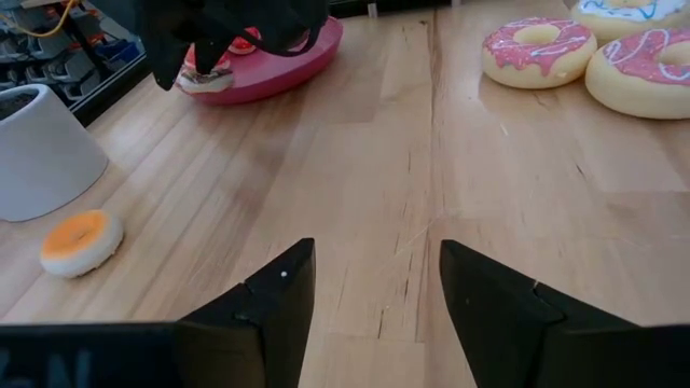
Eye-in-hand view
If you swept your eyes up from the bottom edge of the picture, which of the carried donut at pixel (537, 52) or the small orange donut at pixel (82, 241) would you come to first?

the small orange donut

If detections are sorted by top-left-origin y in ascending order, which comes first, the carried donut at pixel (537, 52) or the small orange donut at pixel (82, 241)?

the carried donut

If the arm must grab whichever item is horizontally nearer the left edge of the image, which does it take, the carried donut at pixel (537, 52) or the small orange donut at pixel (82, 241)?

the small orange donut

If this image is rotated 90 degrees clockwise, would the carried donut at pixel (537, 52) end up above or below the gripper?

below

